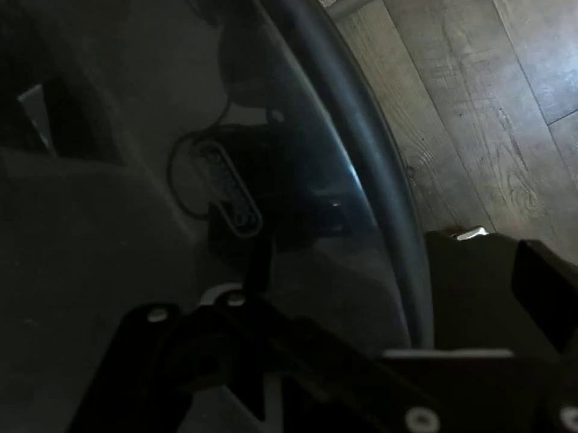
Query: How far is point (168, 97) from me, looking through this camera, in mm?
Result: 184 mm
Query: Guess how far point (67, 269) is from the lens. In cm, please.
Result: 20.8 cm
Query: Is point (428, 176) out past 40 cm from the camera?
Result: yes
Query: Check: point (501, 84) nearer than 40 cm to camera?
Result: no
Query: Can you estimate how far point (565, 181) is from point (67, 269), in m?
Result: 0.808 m
